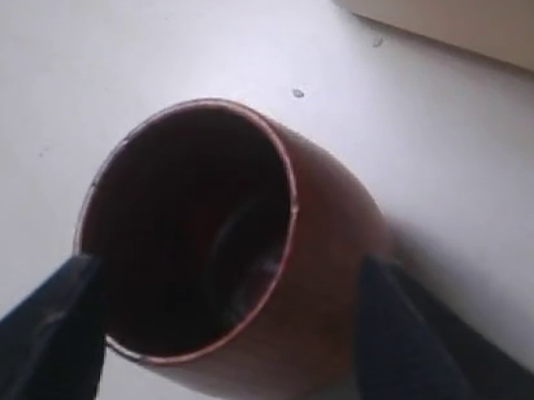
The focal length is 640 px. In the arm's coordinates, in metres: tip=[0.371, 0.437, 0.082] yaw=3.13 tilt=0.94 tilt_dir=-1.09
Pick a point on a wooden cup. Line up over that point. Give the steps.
Wooden cup: pixel (212, 249)
Going straight down, the gripper lands at: (281, 314)
Offset right in the image ≈ -0.050 m
Offset up in the image ≈ 0.032 m
Image right, in the arm's axes = (cos(yaw), sin(yaw)) = (cos(3.13), sin(3.13)) = (-1.000, 0.012)
Image up, in the arm's axes = (-sin(yaw), cos(yaw)) = (-0.012, -1.000)
Move = offset right · image right + offset up · image up = -0.050 · (-1.000, 0.012) + 0.032 · (-0.012, -1.000) = (0.050, -0.033) m
Target = tip + move = (0.371, 0.437) + (0.050, -0.033) = (0.421, 0.404) m
Length of the move = √(0.050² + (-0.033)²) = 0.060 m
Lined up before the move (within 0.02 m)? 0.060 ≥ 0.02, so no
